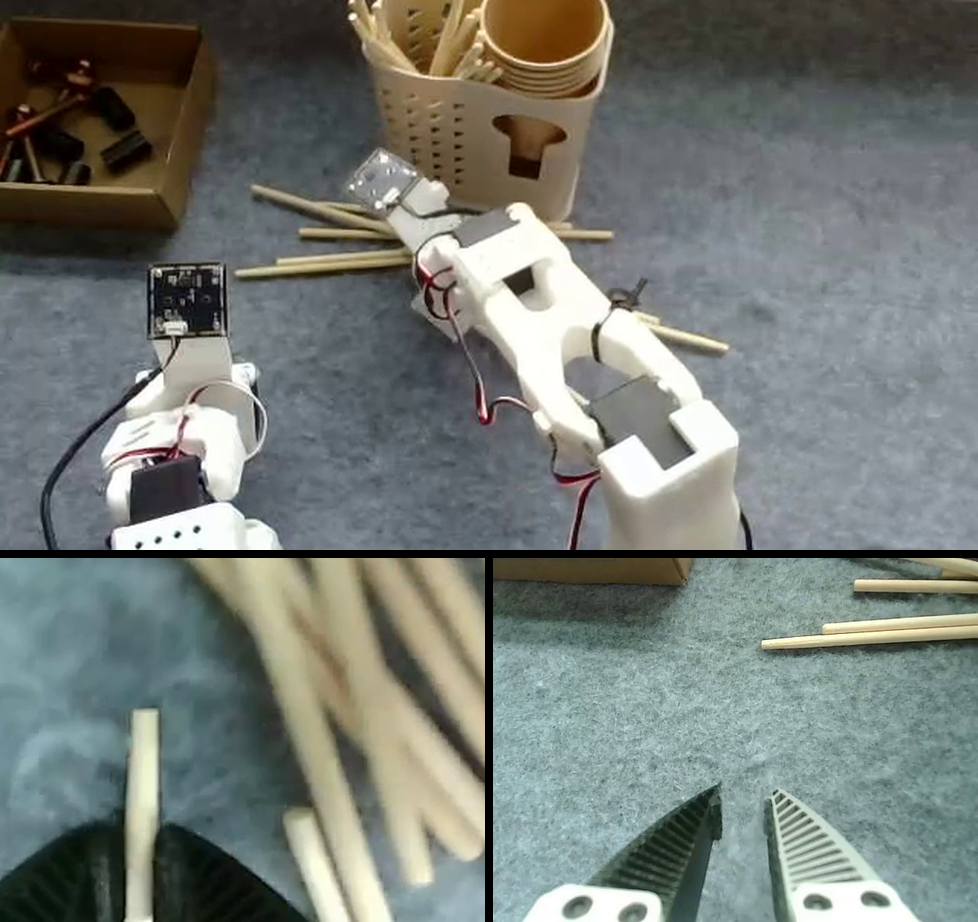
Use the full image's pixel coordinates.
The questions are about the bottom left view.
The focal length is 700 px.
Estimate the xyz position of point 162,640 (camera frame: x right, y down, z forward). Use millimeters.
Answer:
(-13, -16, 108)

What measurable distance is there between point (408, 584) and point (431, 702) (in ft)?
0.07

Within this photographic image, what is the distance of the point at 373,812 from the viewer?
0.12 metres

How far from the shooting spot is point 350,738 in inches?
4.62

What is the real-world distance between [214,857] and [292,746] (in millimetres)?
22

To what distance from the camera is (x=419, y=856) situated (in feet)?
0.38

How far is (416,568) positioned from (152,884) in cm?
6.5

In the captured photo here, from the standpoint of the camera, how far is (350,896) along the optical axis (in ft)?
0.39

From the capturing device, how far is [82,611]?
105 millimetres

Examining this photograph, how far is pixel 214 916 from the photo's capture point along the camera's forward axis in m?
0.10

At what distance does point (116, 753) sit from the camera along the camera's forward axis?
0.11 metres

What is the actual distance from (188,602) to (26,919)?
0.05m

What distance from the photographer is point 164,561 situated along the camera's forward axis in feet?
0.34

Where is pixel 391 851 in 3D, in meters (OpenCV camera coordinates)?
(0.025, 0.019, 0.124)

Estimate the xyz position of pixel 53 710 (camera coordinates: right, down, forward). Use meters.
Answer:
(-0.030, -0.005, 0.109)

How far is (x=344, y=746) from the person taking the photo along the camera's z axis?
0.12 meters

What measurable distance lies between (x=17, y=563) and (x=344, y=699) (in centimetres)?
5.5
